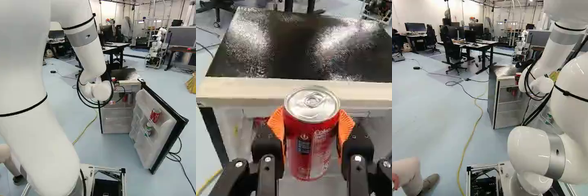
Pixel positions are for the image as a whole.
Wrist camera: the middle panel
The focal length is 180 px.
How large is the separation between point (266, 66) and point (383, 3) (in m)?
2.86

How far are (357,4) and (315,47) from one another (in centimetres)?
339.0

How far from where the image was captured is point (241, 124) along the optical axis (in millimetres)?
474

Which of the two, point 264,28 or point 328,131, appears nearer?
point 328,131

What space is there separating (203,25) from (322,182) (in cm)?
202.0

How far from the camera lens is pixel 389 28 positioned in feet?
8.68

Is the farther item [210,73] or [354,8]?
[354,8]

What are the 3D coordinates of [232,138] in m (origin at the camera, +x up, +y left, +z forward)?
(-0.086, 0.130, 0.406)

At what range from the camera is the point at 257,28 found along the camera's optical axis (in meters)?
0.46

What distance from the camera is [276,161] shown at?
0.13 meters

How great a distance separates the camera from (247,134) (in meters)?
0.57

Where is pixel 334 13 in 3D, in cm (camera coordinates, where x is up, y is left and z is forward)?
(133.2, -63.2, 269.9)

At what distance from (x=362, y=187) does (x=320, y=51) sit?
1.141ft

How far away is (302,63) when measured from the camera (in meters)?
0.37

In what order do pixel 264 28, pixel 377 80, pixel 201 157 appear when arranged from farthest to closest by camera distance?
pixel 201 157
pixel 264 28
pixel 377 80

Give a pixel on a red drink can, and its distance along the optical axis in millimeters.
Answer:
[312, 158], 147 millimeters

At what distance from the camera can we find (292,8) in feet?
7.10

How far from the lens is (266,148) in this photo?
0.13 m
